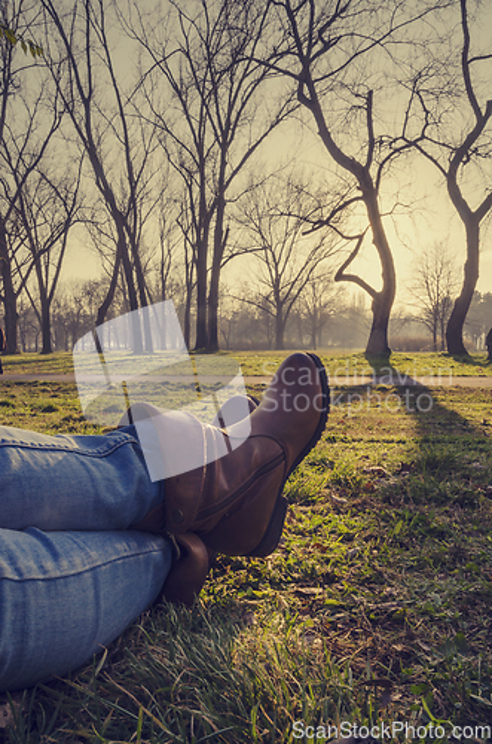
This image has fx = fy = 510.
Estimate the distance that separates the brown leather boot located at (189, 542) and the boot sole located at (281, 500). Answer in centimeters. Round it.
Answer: That's roughly 16 cm.
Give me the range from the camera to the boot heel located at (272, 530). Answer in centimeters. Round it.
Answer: About 65 cm.
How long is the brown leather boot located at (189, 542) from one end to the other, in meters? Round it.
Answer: My estimate is 0.24 m.
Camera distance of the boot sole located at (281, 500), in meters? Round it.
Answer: About 0.68 m.
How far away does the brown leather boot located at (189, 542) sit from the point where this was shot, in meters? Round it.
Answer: Looks like 0.56 m.
